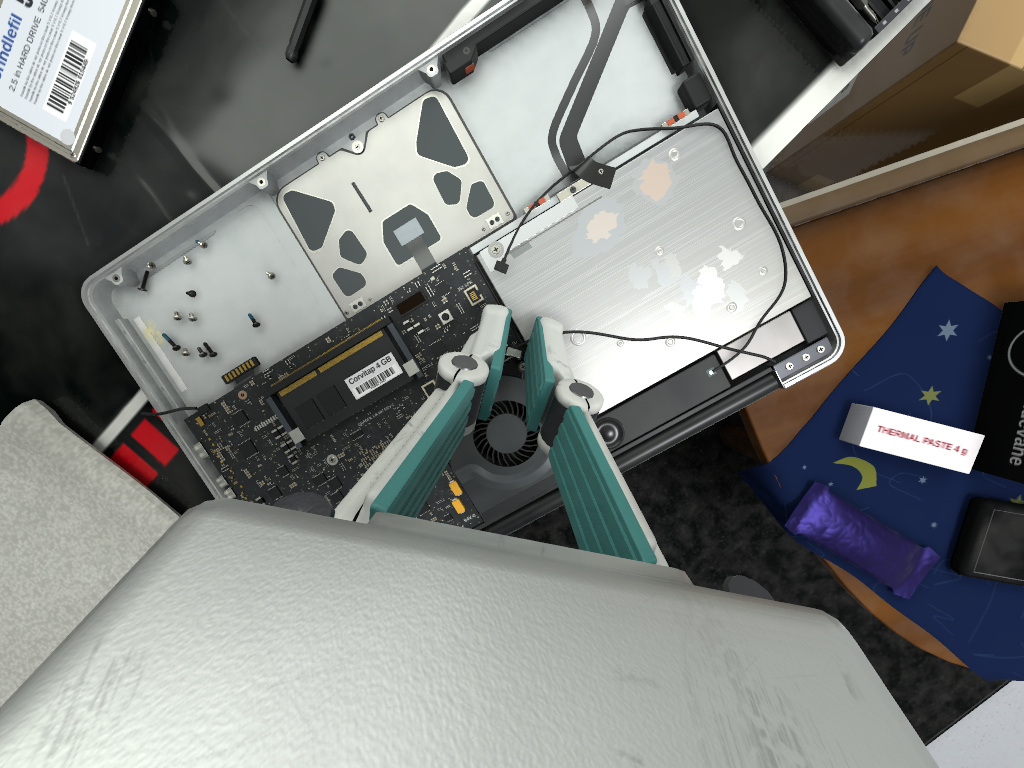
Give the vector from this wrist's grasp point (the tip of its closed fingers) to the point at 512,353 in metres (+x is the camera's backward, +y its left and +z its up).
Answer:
(-0.020, 0.002, 0.000)

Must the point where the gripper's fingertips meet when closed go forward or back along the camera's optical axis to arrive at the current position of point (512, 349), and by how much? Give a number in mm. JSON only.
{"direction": "forward", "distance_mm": 20}

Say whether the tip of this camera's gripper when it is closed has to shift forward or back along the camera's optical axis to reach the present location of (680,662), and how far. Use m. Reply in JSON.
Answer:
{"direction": "back", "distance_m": 0.126}

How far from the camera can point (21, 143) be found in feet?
0.685

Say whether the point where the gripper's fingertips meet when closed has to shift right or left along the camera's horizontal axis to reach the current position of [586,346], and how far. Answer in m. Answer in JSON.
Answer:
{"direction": "right", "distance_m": 0.035}

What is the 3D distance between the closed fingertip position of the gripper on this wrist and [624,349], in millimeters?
58

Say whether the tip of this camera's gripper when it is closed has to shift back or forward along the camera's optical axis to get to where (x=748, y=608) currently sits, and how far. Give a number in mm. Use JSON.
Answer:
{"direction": "back", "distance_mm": 117}

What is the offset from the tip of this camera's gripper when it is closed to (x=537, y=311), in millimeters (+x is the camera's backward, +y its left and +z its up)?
(-19, -10, 21)

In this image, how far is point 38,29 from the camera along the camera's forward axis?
0.193 metres

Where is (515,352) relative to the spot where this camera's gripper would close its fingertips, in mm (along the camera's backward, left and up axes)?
(-21, 1, 1)

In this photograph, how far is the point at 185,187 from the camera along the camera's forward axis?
0.209 meters

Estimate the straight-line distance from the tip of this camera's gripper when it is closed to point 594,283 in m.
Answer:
0.055

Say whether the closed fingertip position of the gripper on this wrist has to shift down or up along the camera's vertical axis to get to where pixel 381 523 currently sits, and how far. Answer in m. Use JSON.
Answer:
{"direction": "down", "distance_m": 0.037}

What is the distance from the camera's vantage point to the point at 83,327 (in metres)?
0.219

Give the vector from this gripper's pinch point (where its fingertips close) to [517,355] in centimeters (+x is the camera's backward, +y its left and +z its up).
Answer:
(-2.1, 0.0, -0.1)

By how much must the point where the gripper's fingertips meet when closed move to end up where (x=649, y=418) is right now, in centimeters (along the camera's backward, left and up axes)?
(-2.4, -6.9, -3.3)

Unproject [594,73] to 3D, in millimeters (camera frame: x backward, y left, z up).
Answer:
(-186, -41, 153)
